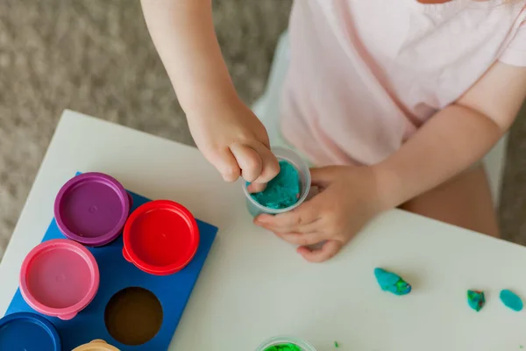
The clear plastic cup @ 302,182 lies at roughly 62 centimetres from the camera.
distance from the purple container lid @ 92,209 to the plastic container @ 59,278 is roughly 6 centimetres
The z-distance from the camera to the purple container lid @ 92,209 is 59 centimetres.
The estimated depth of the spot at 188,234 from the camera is 59 centimetres.
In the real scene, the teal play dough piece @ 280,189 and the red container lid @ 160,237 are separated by 10 centimetres, point to point.
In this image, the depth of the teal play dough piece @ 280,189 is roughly 61 centimetres.
